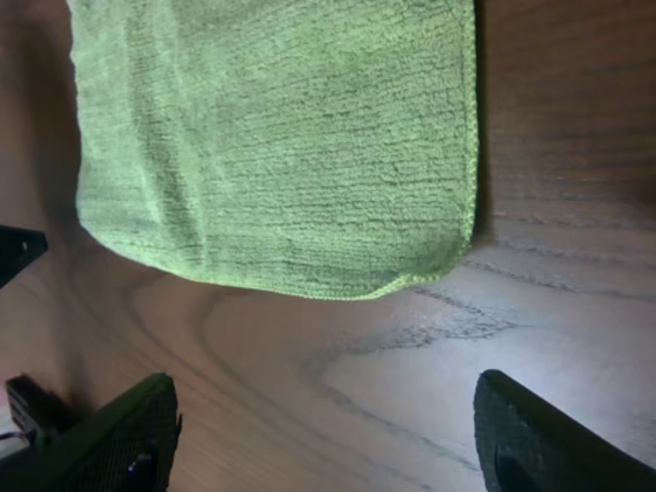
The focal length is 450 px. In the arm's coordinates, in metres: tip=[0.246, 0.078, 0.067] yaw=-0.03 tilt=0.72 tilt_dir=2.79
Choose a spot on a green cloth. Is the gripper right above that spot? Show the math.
Green cloth: at (276, 111)
Going straight down, the gripper lands at: (465, 308)
Gap right in the image: about -0.088 m
Gap up in the image: about 0.068 m
Image right, in the arm's axes = (cos(yaw), sin(yaw)) = (cos(-0.03), sin(-0.03)) = (1.000, -0.030)
Image up, in the arm's axes = (-sin(yaw), cos(yaw)) = (0.030, 1.000)
Move = gap right * image right + gap up * image up = -0.088 * (1.000, -0.030) + 0.068 * (0.030, 1.000) = (-0.086, 0.071) m
New position = tip + move = (0.246, 0.078) + (-0.086, 0.071) = (0.160, 0.149) m
Distance to move = sqrt((-0.086)^2 + 0.071^2) = 0.112 m
Lined up (within 0.02 m)? 0.112 >= 0.02, so no
